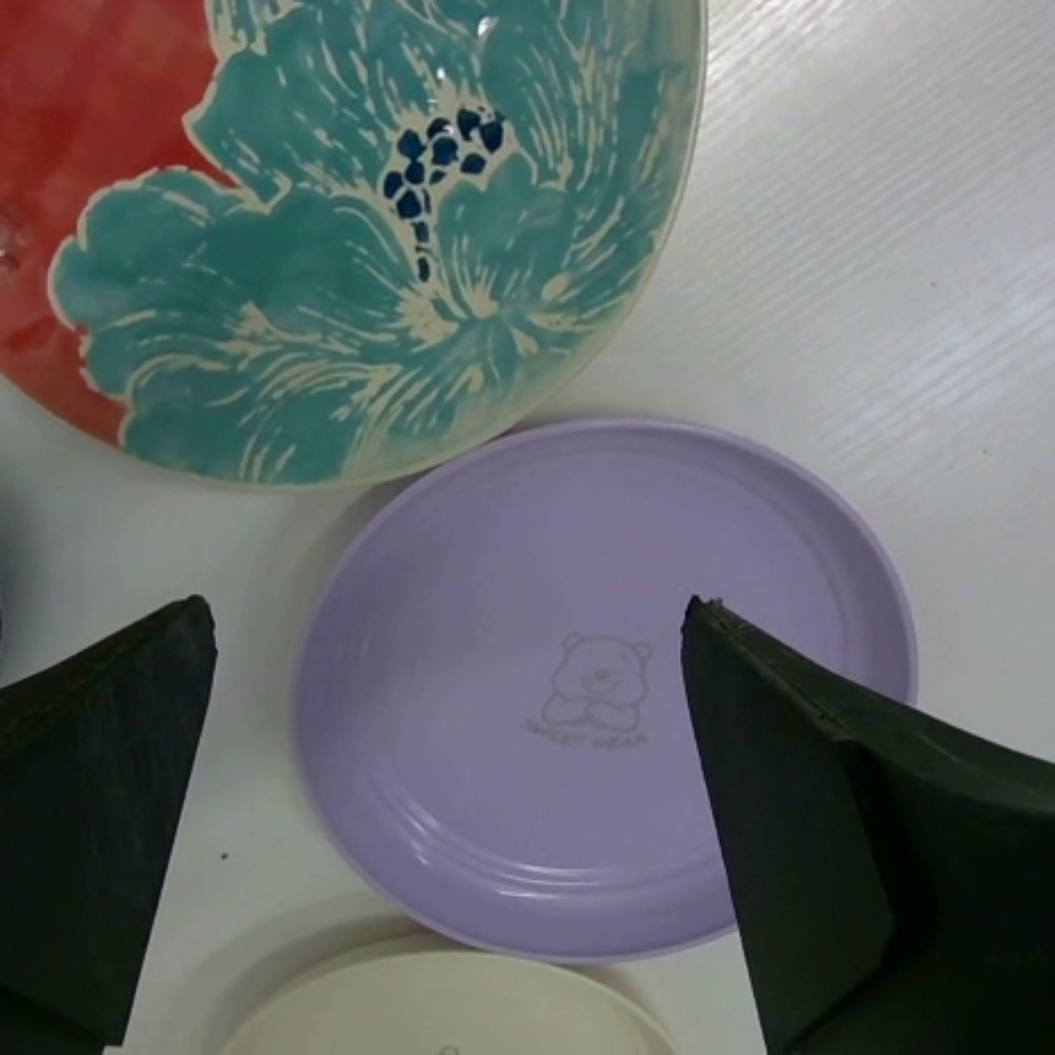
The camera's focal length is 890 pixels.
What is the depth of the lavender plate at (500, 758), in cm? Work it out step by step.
True span ≈ 19.8 cm
Edge pixels: (406, 908), (767, 452)
Apparent span = √((767 − 406)² + (908 − 452)²) = 582 px
Depth = focal length × true span ÷ apparent span = 890 × 19.8 ÷ 582 = 30.3 cm
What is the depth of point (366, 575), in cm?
28.8
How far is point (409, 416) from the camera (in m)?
0.251
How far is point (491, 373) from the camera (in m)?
0.247
